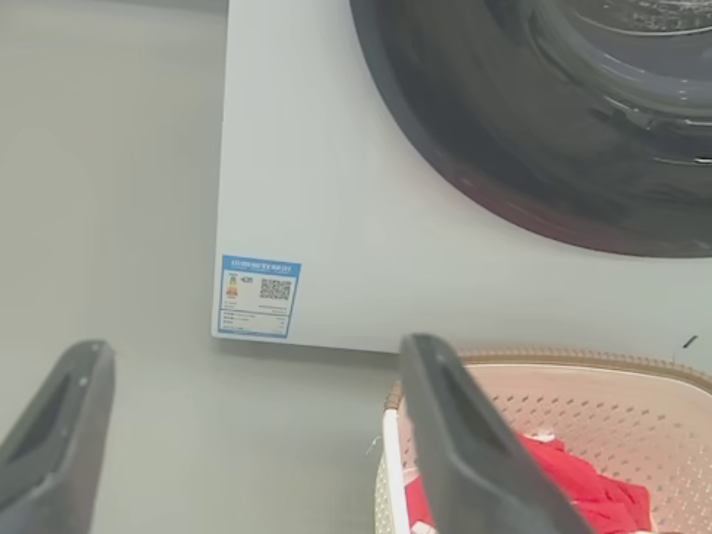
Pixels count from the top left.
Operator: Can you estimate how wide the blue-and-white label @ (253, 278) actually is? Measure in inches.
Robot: About 2.6in across.
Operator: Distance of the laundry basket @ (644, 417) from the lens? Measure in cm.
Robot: Roughly 58.9cm.
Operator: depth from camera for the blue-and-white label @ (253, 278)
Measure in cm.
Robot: It's about 62.2cm away.
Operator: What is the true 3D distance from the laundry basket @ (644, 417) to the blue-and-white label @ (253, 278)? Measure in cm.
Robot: About 34.4cm, straight-line.
